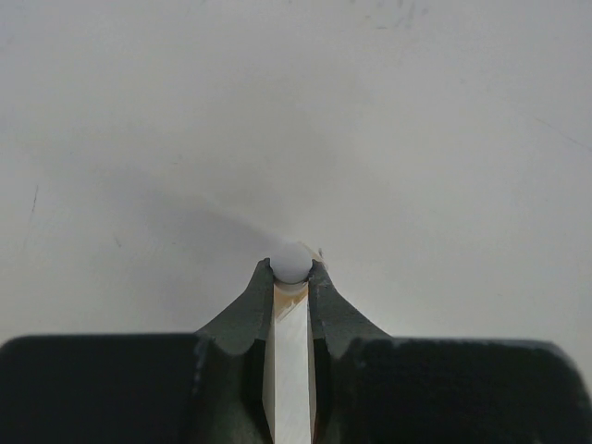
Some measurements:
**Estimate the distance from the camera to the thin pale stick at (292, 319).**
0.233 m

**Determine whether point (166, 159) is positioned at a distance of less than 0.1 m from the camera.**
no

**please estimate depth for point (195, 97)**
0.243 m

**I'd like the distance from the camera to point (391, 316).**
0.242 m

**Please compute the straight-line distance between the thin pale stick at (292, 319) and point (162, 117).**
0.157 m

**Find the distance between point (162, 117) and the camera.**
0.238 m

**how far away is point (120, 302) from the camera in this shot**
0.220 m

